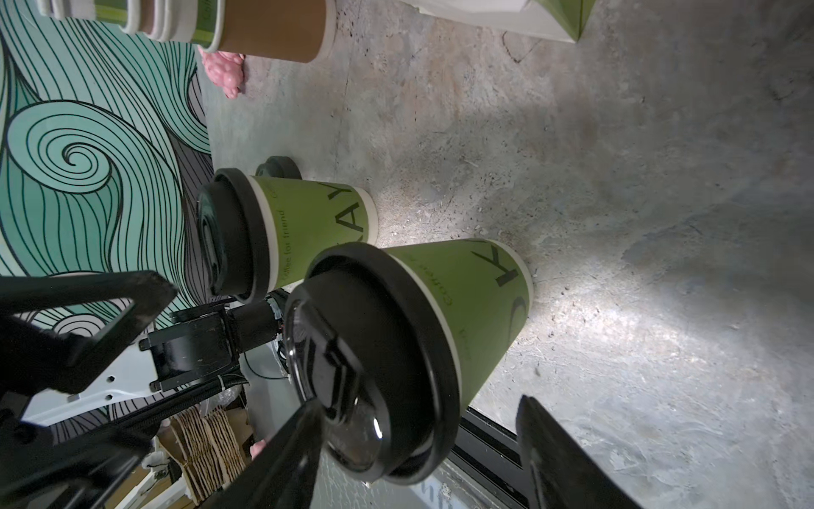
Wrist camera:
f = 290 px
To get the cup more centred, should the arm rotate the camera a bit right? no
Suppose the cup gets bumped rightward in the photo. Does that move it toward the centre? yes
